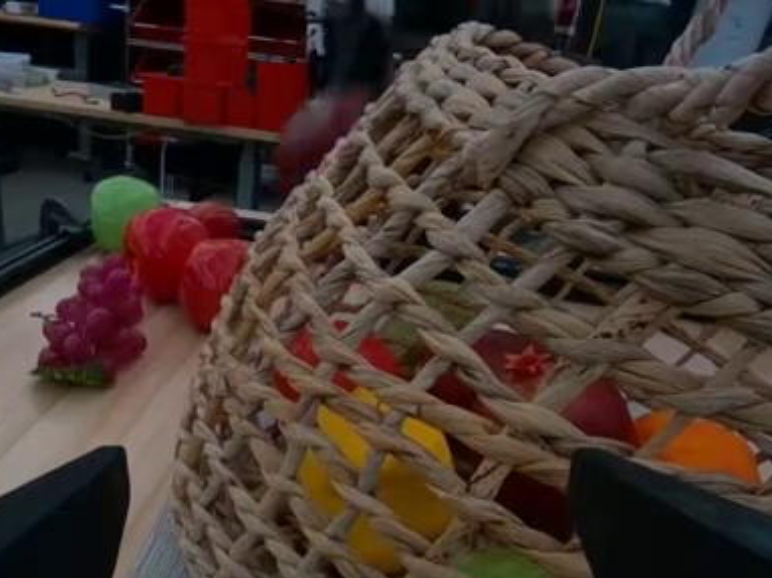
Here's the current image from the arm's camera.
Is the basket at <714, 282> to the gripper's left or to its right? right
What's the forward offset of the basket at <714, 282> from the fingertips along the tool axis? 0.03 m
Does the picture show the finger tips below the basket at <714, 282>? yes
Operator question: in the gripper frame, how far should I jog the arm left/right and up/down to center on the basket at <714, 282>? right by 0.07 m; up by 0.03 m
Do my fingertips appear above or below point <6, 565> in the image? above
